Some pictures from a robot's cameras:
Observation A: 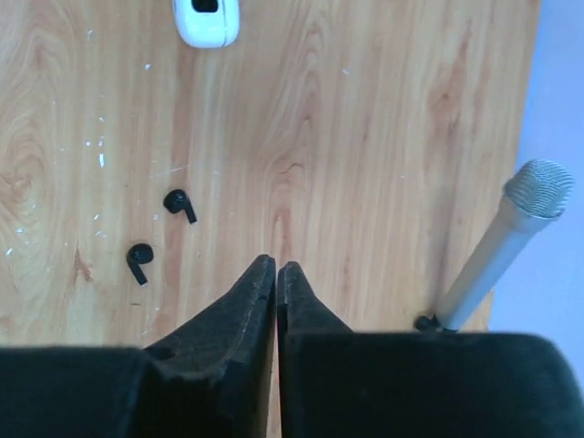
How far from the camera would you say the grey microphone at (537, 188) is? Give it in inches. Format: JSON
{"answer_in": 14.1}
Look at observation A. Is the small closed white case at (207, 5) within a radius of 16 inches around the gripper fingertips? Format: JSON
{"answer": true}
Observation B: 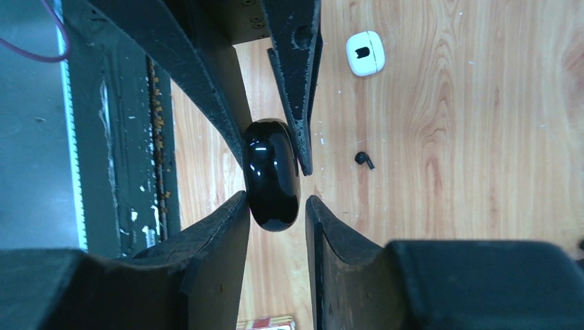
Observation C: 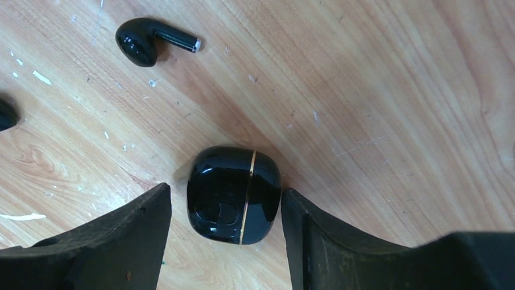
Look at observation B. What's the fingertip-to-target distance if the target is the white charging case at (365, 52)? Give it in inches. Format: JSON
{"answer_in": 11.5}
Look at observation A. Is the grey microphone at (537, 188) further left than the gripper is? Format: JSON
{"answer": false}
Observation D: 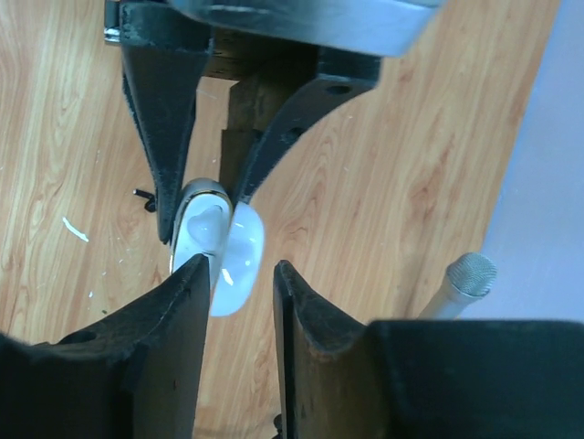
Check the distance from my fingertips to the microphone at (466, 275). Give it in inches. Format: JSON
{"answer_in": 14.5}
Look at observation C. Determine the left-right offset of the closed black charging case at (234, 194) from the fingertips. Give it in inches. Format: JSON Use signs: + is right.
{"right_in": 0.2}
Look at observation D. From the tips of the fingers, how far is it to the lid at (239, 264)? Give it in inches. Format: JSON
{"answer_in": 0.6}
